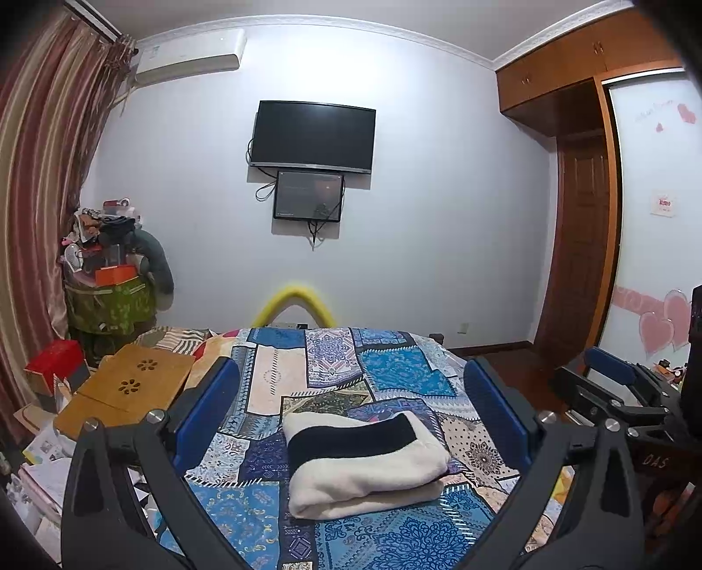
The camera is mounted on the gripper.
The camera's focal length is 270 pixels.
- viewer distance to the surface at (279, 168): 57.9 inches.
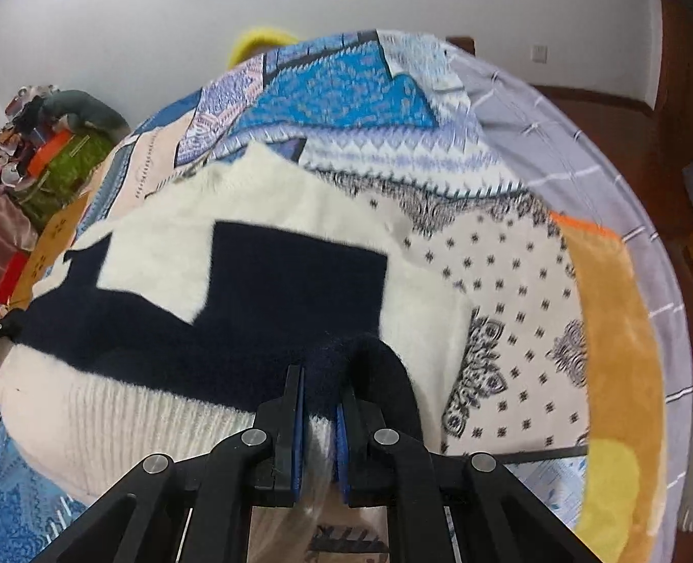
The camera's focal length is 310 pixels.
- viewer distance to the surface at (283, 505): 2.3 inches.
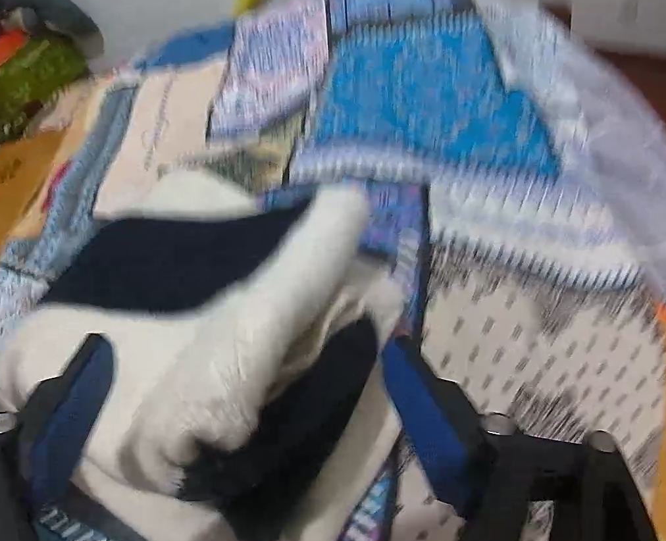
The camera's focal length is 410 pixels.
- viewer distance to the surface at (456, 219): 12.0 inches.
